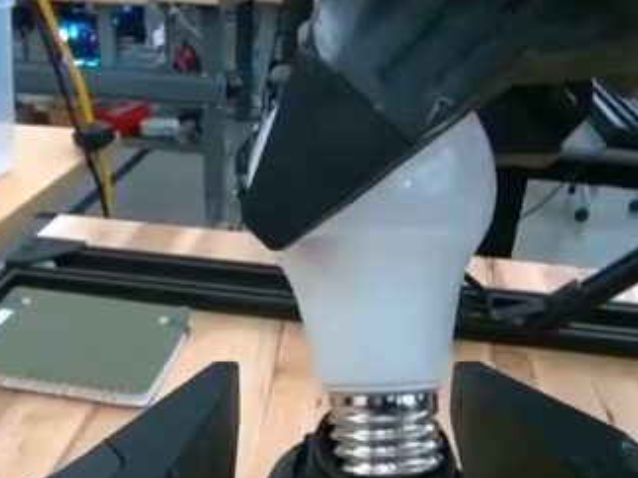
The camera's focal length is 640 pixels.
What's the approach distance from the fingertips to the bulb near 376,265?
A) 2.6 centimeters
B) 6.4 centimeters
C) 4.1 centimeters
A

